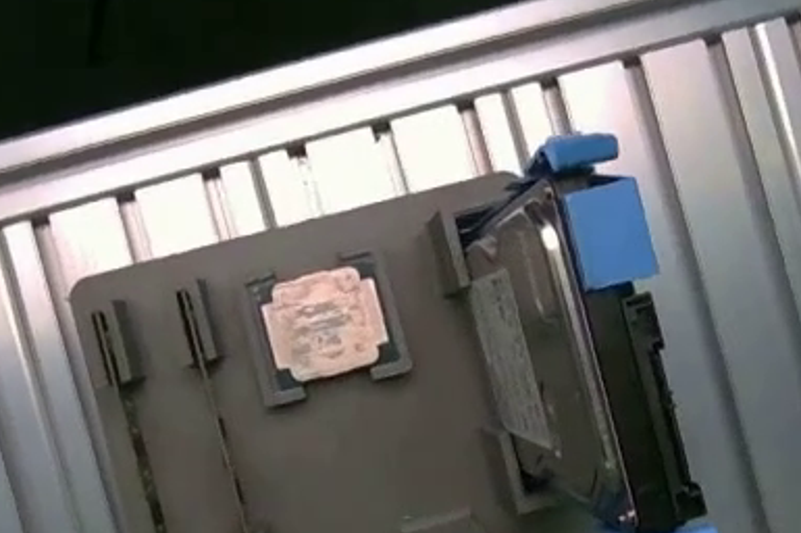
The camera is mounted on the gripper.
Does the processor chip measure wider than 0.1 m across?
Options: Yes | No
-> No
